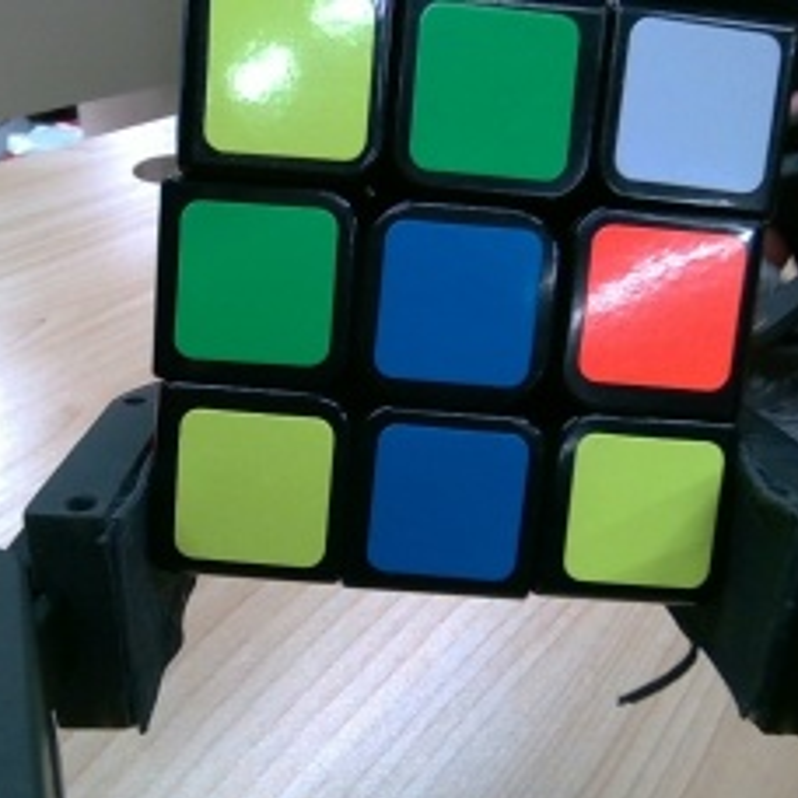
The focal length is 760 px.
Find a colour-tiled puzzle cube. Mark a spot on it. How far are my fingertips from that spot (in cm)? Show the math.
Where the fingertips would meet: at (406, 433), depth ≈ 11.2 cm
Colour-tiled puzzle cube: at (467, 211), depth ≈ 7.7 cm
Forward = object depth - fingertip depth = 7.7 - 11.2 = -3.5 cm
Right of the fingertips ≈ 0.3 cm
Down from the fingertips ≈ -2.3 cm
Distance = √(forward² + right² + down²) = √((-3.5)² + 0.3² + (-2.3)²) = 4.2 cm
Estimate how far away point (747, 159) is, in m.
0.077
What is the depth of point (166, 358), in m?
0.081
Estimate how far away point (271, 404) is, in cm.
8.0
